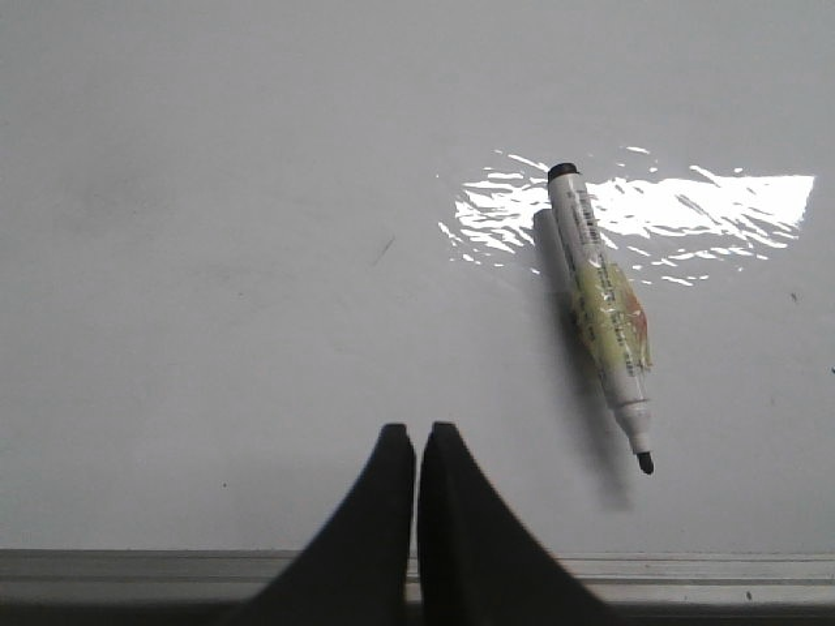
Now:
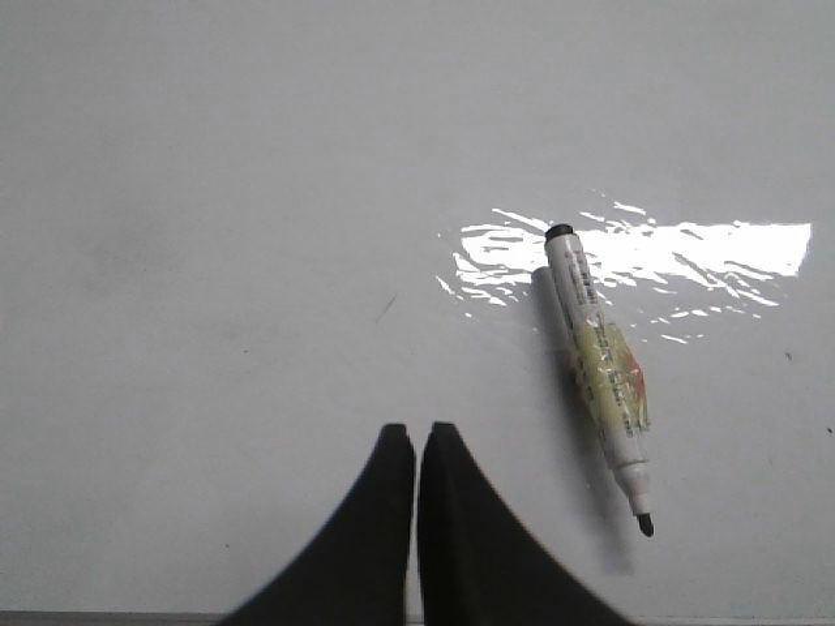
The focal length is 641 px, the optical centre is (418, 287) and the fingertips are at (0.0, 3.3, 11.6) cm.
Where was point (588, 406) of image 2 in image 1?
[589, 347]
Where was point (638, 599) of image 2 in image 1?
[637, 535]
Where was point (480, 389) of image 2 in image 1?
[480, 332]
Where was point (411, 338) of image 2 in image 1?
[409, 281]
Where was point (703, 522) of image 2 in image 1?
[704, 460]
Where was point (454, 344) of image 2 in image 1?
[453, 287]
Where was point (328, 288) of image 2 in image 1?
[323, 231]
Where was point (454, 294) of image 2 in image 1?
[454, 236]
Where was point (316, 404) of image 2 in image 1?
[314, 349]
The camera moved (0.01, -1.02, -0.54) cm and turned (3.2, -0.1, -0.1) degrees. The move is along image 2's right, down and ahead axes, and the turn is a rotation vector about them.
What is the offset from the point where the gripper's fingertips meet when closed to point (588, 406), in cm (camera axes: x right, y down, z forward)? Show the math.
In image 1: (589, 347)
Lens distortion: small
Corrected for the turn = (589, 347) rotated by (-3.2, 0.1, 0.1) degrees = (591, 384)
Parallax in y = 384 − 406 = -22 px
Pixels from centre = 384 − 287 = 97 px
Depth = (focal length × move down − pixels from centre × move ahead) / parallax = (641 × (-1.02) − 97 × (-0.54)) / (-22) = (-653.82 − (-52.38)) / (-22) = -601.44 / (-22) = 27.3 cm
Right of the camera = (x − centre x) × depth / focal length = (588 − 418) × 27.3 / 641 = 7.2 cm
Down from the camera = (y − centre y) × depth / focal length = (406 − 287) × 27.3 / 641 = 5.1 cm
From the fingertips = (right, down, depth) − fingertips = (7.2, 5.1, 27.3) − (0.0, 3.3, 11.6) = (7.2, 1.8, 15.7) cm
Between the fingers? no
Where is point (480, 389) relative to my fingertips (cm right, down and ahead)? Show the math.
In image 1: (480, 332)
Lens distortion: small
Corrected for the turn = (480, 332) rotated by (-3.2, 0.1, 0.1) degrees = (481, 368)
Parallax in y = 368 − 389 = -21 px
Pixels from centre = 368 − 287 = 81 px
Depth = (focal length × move down − pixels from centre × move ahead) / parallax = (641 × (-1.02) − 81 × (-0.54)) / (-21) = (-653.82 − (-43.74)) / (-21) = -610.08 / (-21) = 29.1 cm
Right of the camera = (x − centre x) × depth / focal length = (480 − 418) × 29.1 / 641 = 2.8 cm
Down from the camera = (y − centre y) × depth / focal length = (389 − 287) × 29.1 / 641 = 4.6 cm
From the fingertips = (right, down, depth) − fingertips = (2.8, 4.6, 29.1) − (0.0, 3.3, 11.6) = (2.8, 1.3, 17.5) cm
Between the fingers? no
